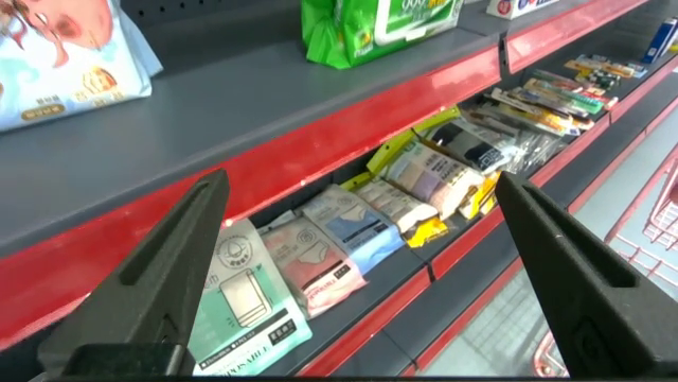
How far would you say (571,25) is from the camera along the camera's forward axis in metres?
0.474

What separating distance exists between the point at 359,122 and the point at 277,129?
7.3 cm

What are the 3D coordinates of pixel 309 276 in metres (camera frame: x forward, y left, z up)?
(0.610, 0.051, -0.137)

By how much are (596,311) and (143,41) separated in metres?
0.358

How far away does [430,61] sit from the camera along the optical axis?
1.092ft

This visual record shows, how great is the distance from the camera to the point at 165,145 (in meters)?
0.238

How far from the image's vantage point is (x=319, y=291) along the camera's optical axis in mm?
594

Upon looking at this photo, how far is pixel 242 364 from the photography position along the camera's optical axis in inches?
19.95

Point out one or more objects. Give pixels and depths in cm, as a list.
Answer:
- pale pouch (64, 53): 24.3 cm

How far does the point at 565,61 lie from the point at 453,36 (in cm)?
122.2

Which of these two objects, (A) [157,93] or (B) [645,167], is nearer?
(A) [157,93]

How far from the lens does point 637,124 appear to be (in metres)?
1.688

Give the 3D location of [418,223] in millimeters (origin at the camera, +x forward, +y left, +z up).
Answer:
(715, -164, -52)

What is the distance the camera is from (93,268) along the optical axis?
19.8 centimetres

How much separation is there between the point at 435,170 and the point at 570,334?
2.281 feet

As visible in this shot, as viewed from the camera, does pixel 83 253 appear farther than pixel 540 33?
No

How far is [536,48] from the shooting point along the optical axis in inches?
16.89

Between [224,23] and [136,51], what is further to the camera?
[224,23]
